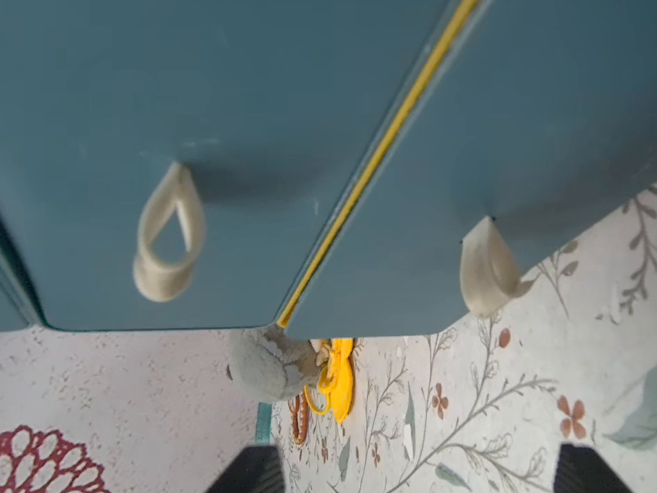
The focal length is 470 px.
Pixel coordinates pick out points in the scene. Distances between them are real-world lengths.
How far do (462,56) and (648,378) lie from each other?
9.7 centimetres

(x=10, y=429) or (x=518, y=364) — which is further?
(x=10, y=429)

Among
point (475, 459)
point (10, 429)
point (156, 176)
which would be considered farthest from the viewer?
point (10, 429)

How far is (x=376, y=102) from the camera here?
0.278 ft

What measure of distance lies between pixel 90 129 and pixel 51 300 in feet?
0.28

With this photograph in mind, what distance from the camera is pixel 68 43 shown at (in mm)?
74

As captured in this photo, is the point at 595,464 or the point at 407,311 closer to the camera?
the point at 595,464

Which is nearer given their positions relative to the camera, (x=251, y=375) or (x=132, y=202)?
(x=132, y=202)

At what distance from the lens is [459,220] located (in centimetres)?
12.0

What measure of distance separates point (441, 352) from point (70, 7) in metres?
0.19

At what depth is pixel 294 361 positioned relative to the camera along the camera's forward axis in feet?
1.20

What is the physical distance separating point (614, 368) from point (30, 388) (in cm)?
68.5

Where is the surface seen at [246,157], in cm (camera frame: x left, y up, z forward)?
(1.6, 1.7, 9.9)

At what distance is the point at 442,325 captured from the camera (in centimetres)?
20.0

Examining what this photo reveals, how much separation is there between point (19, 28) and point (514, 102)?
7.8cm

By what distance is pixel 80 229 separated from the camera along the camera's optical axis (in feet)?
0.40

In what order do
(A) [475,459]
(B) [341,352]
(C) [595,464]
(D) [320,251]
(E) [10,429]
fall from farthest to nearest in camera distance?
1. (E) [10,429]
2. (B) [341,352]
3. (A) [475,459]
4. (D) [320,251]
5. (C) [595,464]

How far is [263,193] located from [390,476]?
0.21 m

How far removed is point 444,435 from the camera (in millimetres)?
213

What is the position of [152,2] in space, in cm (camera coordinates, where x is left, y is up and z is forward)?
(2.3, 3.1, 6.7)

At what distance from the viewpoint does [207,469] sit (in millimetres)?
683

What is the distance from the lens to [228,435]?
695 millimetres

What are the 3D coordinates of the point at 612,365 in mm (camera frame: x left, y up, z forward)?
(-82, -32, 123)
